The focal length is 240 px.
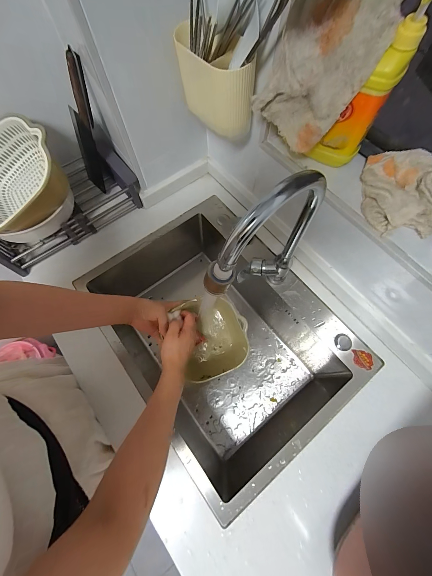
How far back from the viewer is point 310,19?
327mm

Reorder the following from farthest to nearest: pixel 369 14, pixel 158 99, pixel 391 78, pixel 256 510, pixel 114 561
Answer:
pixel 158 99 → pixel 256 510 → pixel 391 78 → pixel 369 14 → pixel 114 561

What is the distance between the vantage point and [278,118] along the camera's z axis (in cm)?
41.6

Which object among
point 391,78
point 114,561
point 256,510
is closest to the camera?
point 114,561

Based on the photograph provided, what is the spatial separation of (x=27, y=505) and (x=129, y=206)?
0.613 m

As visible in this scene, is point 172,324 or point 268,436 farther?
point 268,436

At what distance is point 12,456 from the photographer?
269mm

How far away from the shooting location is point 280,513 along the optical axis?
0.429m

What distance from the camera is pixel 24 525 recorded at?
244 millimetres

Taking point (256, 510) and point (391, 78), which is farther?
point (256, 510)

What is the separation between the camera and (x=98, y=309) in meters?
0.409

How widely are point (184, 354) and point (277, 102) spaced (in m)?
0.453

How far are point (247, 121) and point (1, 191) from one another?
582 mm

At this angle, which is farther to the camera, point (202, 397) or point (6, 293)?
point (202, 397)

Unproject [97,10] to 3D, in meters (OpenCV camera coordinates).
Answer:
(-0.319, -0.749, 0.653)

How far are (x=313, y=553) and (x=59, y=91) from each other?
40.69 inches

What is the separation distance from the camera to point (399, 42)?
30.6cm

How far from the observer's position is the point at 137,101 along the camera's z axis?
0.597m

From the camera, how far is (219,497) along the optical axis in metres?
0.439

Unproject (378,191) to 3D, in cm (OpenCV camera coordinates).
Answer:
(28.0, -16.6, 41.6)

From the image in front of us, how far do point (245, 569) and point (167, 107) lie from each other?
964mm

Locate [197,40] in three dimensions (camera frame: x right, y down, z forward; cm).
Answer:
(-2.8, -36.2, 35.2)

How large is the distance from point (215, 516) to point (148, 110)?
89.7 centimetres
